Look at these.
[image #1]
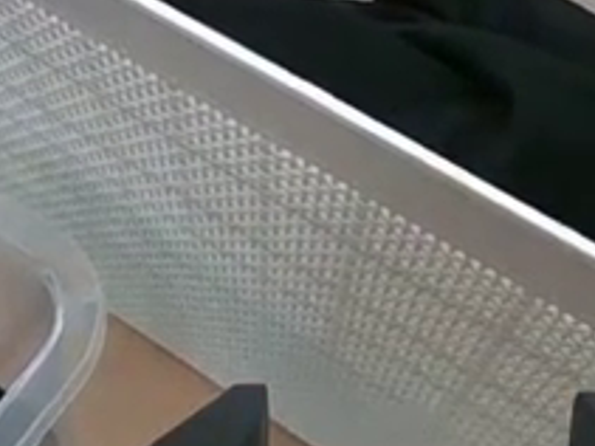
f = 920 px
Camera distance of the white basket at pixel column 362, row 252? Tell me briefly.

Looks like 10.2 inches.

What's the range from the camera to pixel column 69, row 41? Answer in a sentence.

It's roughly 10.6 inches from the lens.

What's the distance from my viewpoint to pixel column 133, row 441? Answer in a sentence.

I'd say 16.7 inches.

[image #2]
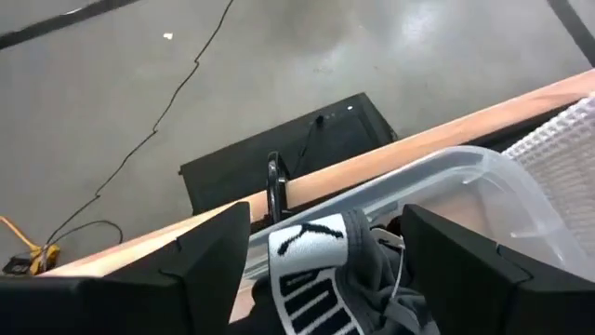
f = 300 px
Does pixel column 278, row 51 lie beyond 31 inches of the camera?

yes

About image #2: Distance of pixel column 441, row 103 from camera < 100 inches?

yes

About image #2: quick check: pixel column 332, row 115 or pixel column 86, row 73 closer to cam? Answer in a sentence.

The nearer one is pixel column 332, row 115.

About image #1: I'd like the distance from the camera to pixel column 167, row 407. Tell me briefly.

Approximately 17.2 inches.

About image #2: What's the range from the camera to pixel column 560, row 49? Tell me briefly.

Approximately 47.9 inches.

